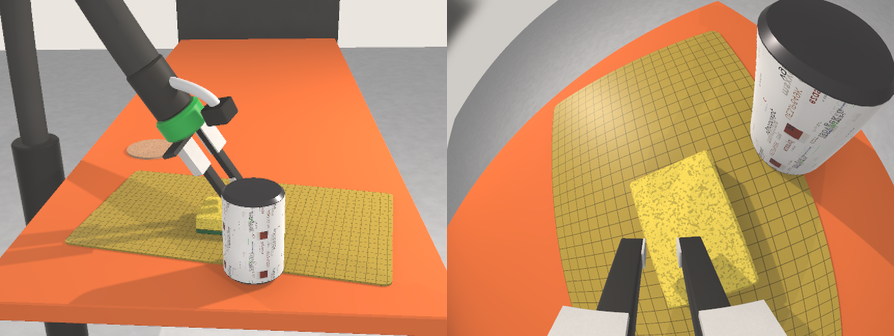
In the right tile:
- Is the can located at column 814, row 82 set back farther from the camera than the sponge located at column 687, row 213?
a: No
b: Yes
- a: No
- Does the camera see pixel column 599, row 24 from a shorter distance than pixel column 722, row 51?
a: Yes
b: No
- b: No
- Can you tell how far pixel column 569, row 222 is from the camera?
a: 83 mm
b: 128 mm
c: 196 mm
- c: 196 mm
